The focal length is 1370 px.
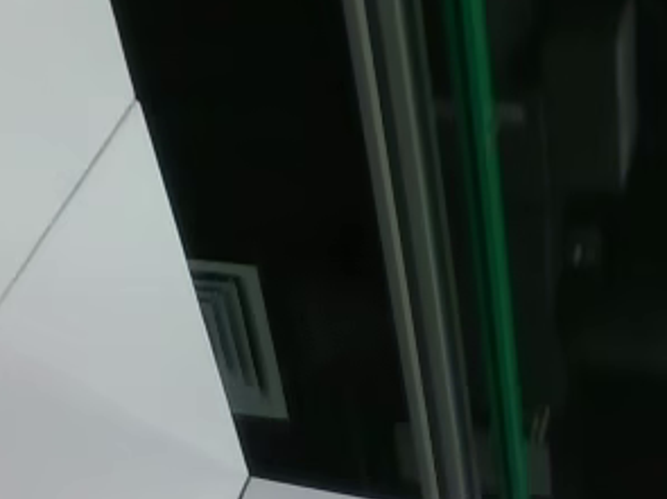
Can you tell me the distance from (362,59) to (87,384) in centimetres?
185.7

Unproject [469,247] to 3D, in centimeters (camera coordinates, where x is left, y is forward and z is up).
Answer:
(-30.5, 308.2, 0.5)

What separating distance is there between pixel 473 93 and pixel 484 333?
700 millimetres

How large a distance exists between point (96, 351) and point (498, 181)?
210.9 centimetres

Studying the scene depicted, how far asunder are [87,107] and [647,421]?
2695mm

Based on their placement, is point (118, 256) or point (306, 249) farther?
point (306, 249)

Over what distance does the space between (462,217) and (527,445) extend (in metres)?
0.82

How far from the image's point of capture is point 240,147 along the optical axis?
298.2cm

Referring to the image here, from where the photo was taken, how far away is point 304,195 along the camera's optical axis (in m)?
3.03

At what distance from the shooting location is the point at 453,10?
8.718 ft

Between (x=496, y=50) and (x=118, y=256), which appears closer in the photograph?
(x=118, y=256)

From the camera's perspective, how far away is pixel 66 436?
903 mm

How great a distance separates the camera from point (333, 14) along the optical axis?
266.1cm

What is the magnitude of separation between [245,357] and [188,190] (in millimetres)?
562

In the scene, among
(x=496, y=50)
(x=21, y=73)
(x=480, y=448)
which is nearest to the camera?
(x=21, y=73)

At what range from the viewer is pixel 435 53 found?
9.061 feet

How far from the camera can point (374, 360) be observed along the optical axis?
11.007 ft

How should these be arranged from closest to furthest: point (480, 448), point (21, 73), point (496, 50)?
point (21, 73), point (496, 50), point (480, 448)

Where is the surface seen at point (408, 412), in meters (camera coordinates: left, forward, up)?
(-0.183, 3.374, -0.399)

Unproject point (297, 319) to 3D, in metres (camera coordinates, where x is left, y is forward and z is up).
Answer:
(0.087, 3.327, -0.170)

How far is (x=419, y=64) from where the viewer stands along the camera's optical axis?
2.74 metres

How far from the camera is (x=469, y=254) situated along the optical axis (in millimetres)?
3100

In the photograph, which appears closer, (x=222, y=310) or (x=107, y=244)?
(x=107, y=244)
